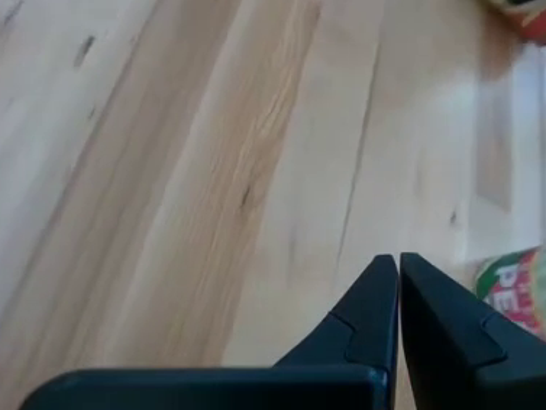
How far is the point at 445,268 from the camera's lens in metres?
0.264

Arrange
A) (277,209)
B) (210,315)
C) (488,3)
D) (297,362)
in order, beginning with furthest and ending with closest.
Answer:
1. (488,3)
2. (277,209)
3. (210,315)
4. (297,362)

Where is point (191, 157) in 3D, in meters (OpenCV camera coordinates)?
(-0.034, -0.021, 0.214)

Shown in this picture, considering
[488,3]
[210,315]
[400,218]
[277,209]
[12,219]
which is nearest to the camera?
[12,219]

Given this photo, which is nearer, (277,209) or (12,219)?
(12,219)

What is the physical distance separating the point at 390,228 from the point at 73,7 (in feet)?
0.593

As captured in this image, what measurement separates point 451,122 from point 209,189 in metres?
0.181

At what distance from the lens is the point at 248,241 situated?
8.45 inches

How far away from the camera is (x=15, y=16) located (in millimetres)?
198

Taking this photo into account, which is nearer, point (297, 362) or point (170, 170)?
point (297, 362)

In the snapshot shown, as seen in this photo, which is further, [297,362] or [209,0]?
[209,0]

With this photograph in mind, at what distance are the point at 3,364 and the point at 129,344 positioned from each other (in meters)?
0.037

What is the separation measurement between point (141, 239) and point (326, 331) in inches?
5.47

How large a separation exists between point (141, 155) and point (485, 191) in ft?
0.724

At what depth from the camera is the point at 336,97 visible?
263 millimetres

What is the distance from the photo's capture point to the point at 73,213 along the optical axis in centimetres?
18.7

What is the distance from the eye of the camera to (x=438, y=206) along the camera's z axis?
0.907ft

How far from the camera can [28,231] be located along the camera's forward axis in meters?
0.180

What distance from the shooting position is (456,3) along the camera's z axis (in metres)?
0.351

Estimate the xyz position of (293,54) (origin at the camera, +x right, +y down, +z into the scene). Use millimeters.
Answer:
(12, -83, 257)

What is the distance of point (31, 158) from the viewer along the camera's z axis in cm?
18.6

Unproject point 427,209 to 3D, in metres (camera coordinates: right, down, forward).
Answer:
(0.093, 0.003, 0.272)

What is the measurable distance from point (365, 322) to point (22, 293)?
142mm
